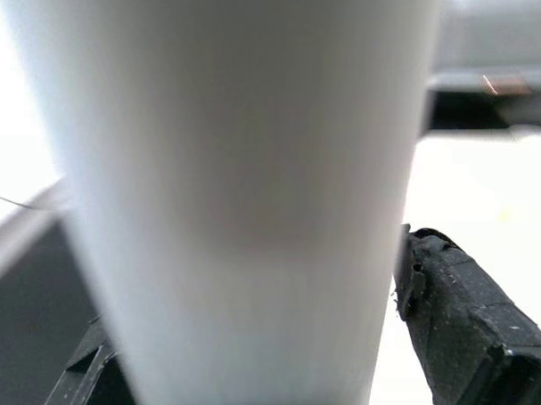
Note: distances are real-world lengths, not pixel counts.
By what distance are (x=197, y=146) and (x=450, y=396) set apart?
64 millimetres

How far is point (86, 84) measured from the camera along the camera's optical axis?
4.8 centimetres

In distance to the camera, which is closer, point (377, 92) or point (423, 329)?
point (377, 92)

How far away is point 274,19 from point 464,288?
2.27 inches

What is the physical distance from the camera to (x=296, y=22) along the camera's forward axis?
0.149 feet

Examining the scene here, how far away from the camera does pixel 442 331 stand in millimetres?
71

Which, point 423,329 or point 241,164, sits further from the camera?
point 423,329

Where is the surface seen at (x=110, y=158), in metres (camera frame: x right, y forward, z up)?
(-0.023, 0.052, 0.006)

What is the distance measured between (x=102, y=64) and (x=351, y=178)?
0.038 meters

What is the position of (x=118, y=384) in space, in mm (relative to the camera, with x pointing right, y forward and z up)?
(-27, 63, -32)

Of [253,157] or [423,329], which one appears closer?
[253,157]

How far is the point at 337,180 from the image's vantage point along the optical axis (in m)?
0.052

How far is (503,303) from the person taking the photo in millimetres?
65

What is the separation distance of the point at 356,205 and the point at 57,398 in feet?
0.192

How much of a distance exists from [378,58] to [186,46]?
0.083ft

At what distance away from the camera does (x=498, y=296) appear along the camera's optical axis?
6.7cm

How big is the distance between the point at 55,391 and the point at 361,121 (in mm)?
67

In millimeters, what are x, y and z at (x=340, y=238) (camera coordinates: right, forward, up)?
(11, 57, -6)

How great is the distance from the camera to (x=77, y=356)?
67 millimetres

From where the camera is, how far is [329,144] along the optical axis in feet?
0.163

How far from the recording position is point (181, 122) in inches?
1.92
